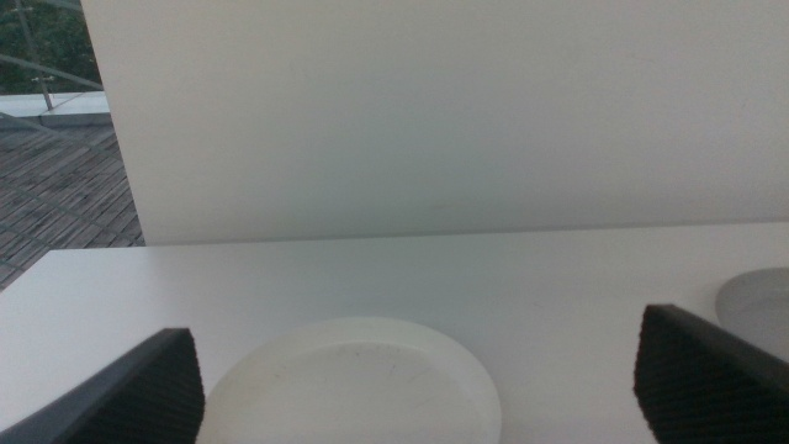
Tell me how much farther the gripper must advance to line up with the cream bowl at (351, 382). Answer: about 21.8 cm
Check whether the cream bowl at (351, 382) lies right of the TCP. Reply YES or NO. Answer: NO
